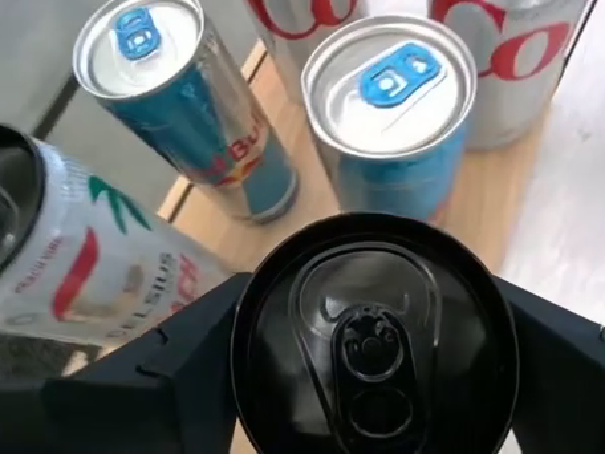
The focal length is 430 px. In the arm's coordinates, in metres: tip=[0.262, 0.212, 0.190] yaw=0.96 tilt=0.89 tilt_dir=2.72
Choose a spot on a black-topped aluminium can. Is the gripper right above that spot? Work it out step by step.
Black-topped aluminium can: at (372, 331)
Going straight down, the gripper lands at: (365, 294)
Gap right in the image ≈ 0.004 m
Gap up in the image ≈ -0.016 m
Image right, in the arm's axes = (cos(yaw), sin(yaw)) = (cos(0.96), sin(0.96)) = (0.574, 0.819)
Image up, in the arm's axes = (-sin(yaw), cos(yaw)) = (-0.819, 0.574)
Move = gap right · image right + gap up · image up = 0.004 · (0.574, 0.819) + (-0.016) · (-0.819, 0.574) = (0.015, -0.006) m
New position = tip + move = (0.262, 0.212) + (0.015, -0.006) = (0.277, 0.206) m
Distance to move = √(0.015² + (-0.006)²) = 0.016 m
Lined up (within 0.02 m)? 0.016 < 0.02, so yes
